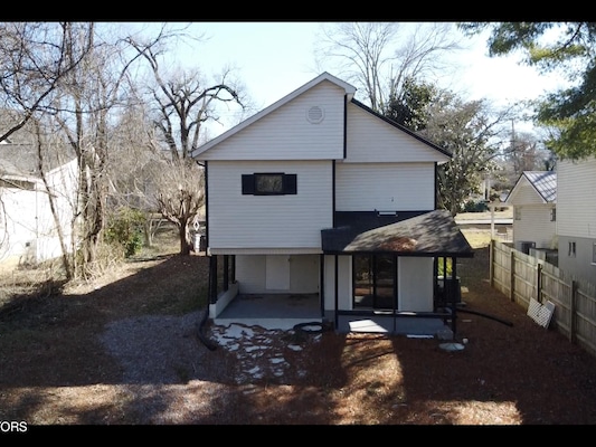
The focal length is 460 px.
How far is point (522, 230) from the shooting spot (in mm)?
25229

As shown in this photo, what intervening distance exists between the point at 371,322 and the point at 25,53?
10.6 metres

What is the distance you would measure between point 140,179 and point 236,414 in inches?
768

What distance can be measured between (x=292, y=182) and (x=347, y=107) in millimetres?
2743

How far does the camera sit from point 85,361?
9.07 meters

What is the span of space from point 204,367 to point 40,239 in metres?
14.4

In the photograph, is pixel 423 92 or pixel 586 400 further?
pixel 423 92

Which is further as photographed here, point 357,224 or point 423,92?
point 423,92

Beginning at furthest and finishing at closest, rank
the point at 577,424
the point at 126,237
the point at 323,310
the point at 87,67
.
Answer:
1. the point at 126,237
2. the point at 87,67
3. the point at 323,310
4. the point at 577,424

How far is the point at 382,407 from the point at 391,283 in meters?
6.01

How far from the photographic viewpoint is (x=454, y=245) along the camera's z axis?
11.0 meters

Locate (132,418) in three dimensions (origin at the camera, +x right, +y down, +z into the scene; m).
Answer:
(-2.36, 2.78, 6.49)

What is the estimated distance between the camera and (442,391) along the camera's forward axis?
778 cm

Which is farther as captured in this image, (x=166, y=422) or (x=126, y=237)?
(x=126, y=237)

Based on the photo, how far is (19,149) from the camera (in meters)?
20.2

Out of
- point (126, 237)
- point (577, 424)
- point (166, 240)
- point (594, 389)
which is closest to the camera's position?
point (577, 424)

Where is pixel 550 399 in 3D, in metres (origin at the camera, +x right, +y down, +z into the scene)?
(3.99, 2.78, 7.30)

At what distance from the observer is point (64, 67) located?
482 inches

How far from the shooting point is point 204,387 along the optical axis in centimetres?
790

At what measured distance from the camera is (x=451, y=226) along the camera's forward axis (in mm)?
12034

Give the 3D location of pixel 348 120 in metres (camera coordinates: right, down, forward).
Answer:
(1.46, -3.01, 13.35)

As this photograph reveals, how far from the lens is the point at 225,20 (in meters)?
2.56

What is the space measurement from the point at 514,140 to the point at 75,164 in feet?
78.4
